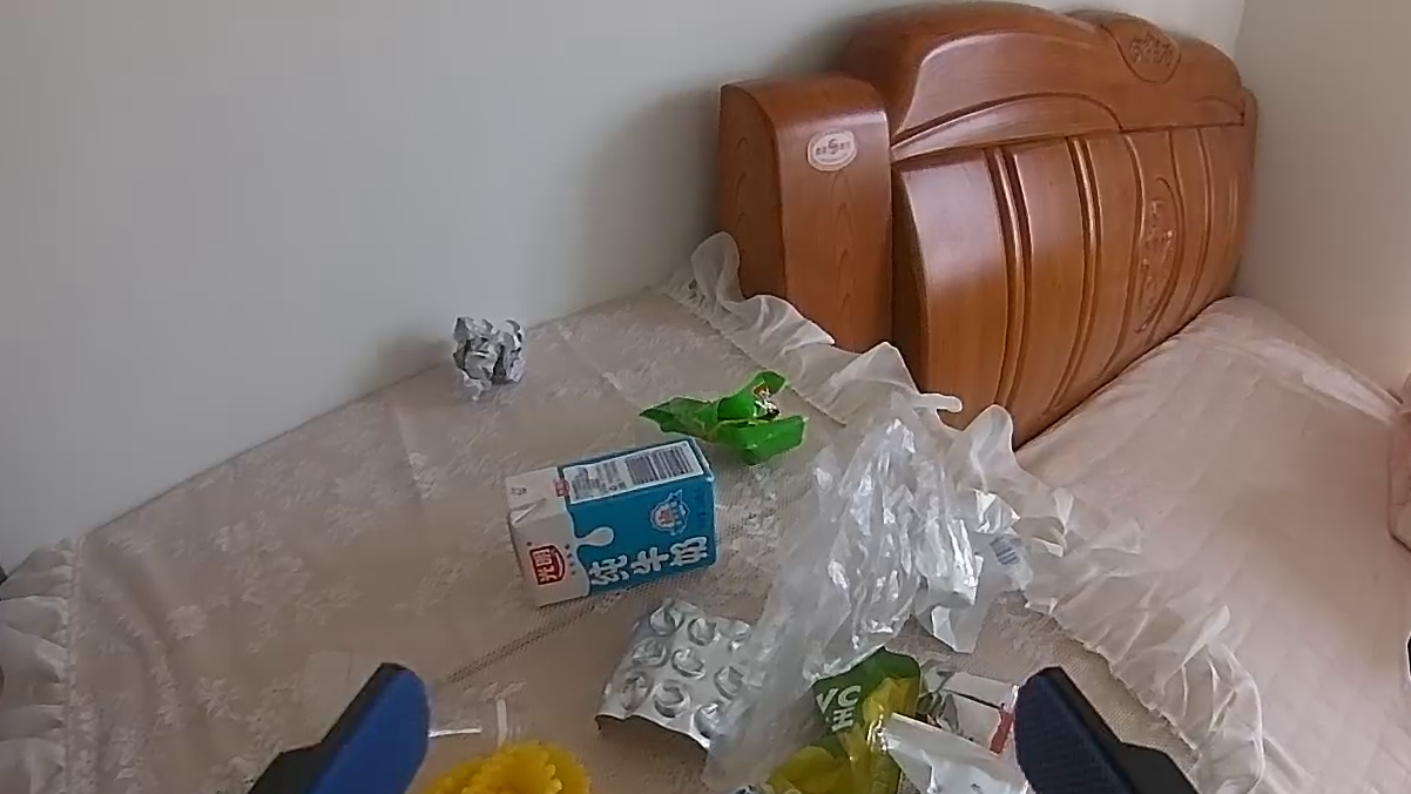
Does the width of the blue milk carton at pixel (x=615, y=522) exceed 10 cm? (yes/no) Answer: no
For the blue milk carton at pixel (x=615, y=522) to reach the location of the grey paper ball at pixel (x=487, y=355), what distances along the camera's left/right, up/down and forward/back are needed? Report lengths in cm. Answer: left 12.3 cm / up 11.7 cm / forward 15.6 cm
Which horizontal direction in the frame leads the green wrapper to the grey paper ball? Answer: left
